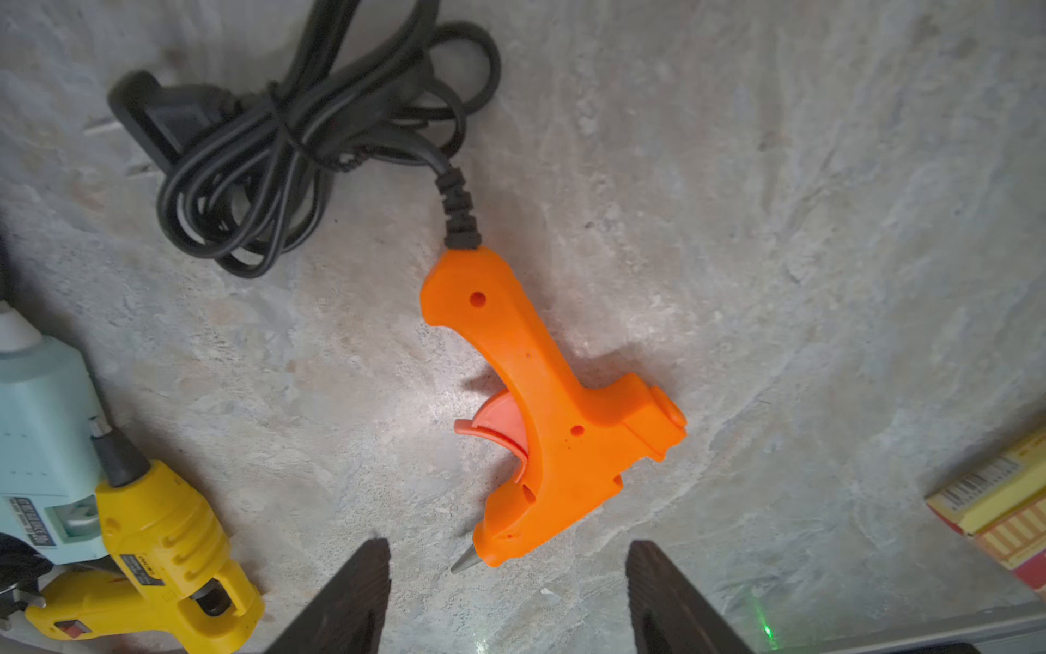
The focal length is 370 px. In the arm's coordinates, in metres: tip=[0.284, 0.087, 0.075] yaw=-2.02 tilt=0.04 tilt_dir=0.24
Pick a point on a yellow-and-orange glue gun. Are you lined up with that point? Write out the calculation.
Yellow-and-orange glue gun: at (575, 432)
Where the gripper would land: (513, 427)
Offset right in the picture: about 0.022 m
Offset up in the picture: about 0.004 m
Picture right, in the arm's axes = (cos(yaw), sin(yaw)) = (cos(-2.02), sin(-2.02)) = (-0.434, -0.901)
Picture up, in the arm's axes = (-sin(yaw), cos(yaw)) = (0.901, -0.434)
Move = offset right * picture right + offset up * picture up = 0.022 * (-0.434, -0.901) + 0.004 * (0.901, -0.434) = (-0.006, -0.022) m
Goal = tip + move = (0.284, 0.087) + (-0.006, -0.022) = (0.278, 0.065) m
Distance to move = sqrt((-0.006)^2 + (-0.022)^2) = 0.023 m
Lined up (within 0.02 m)? 0.023 >= 0.02, so no
